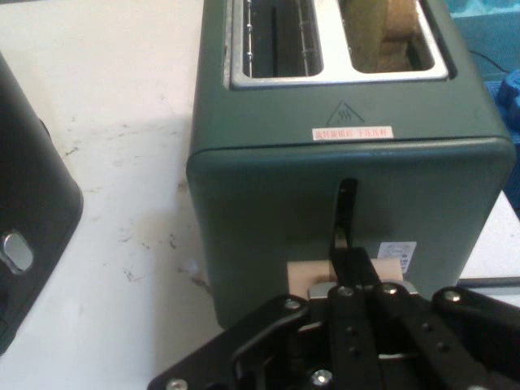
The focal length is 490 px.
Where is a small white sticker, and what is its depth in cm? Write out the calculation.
Position in the image: (353, 132)
Opposite edges: (312, 135), (392, 131)
Apparent span = √((392 - 312)² + (135 - 131)²) = 80 px
Real span ≈ 3.0 cm
Depth = focal length × real span / apparent span = 490 × 3.0 / 80 = 18.4 cm
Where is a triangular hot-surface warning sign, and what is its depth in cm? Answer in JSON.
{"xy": [349, 111], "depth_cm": 19.5}
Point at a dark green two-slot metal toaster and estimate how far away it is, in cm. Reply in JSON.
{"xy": [341, 154], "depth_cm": 18.4}
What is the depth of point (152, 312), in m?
0.316
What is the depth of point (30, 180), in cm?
30.5
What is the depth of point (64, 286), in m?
0.331
